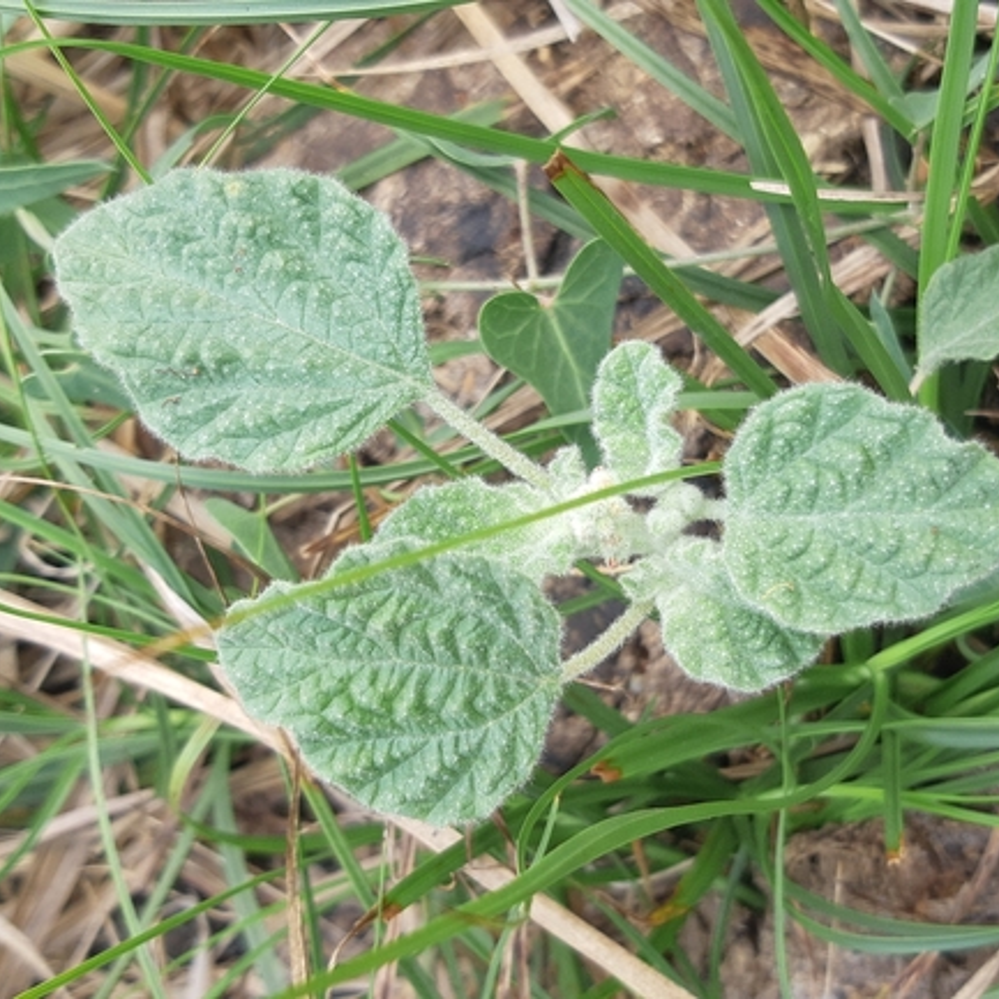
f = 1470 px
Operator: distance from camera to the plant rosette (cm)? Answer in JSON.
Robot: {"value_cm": 12.3}
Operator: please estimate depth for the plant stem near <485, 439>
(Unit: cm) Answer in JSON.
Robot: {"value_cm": 13.3}
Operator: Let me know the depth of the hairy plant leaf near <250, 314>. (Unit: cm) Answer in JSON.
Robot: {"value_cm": 13.1}
